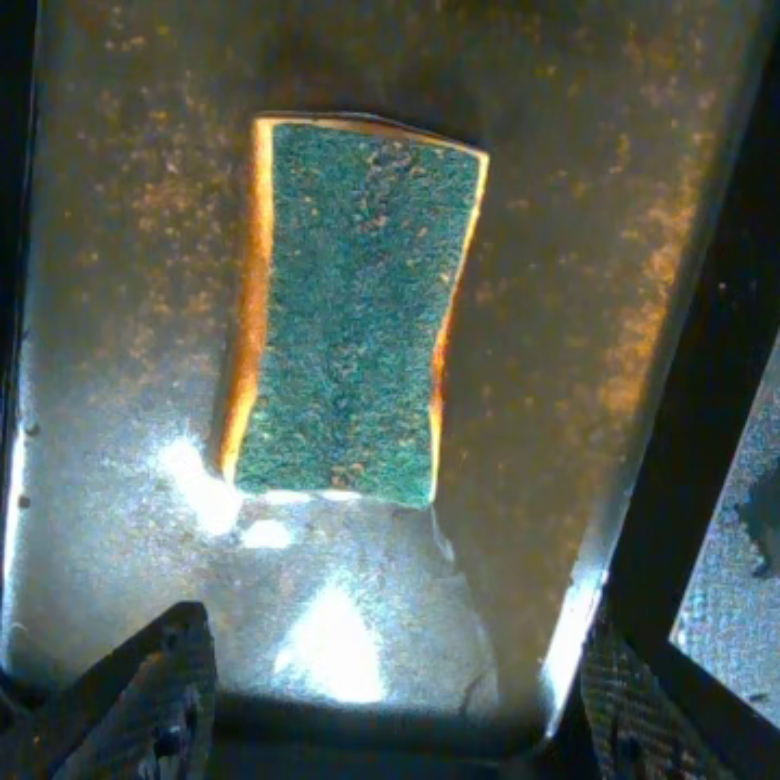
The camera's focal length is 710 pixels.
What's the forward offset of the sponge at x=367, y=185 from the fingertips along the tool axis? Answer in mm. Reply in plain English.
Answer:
The remaining forward travel before the fingers are even with the sponge at x=367, y=185 is 87 mm.
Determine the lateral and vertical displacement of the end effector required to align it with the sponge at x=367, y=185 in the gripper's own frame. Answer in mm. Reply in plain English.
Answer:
In the gripper frame, pointing the fingers straight at the sponge at x=367, y=185 calls for a shift of 7 mm to the left and 45 mm up.
